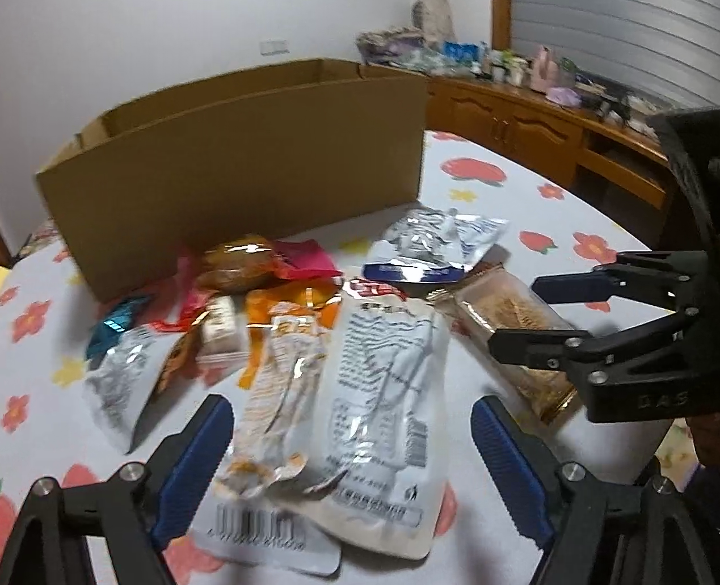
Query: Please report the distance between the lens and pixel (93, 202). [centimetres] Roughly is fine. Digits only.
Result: 18
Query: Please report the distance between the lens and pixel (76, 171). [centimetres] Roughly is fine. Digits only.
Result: 16
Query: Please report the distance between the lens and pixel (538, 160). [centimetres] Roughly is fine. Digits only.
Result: 122
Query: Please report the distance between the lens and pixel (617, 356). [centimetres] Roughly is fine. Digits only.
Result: 11
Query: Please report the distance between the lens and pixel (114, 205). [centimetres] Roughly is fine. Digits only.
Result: 20
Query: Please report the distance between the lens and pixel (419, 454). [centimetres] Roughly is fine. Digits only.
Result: 14
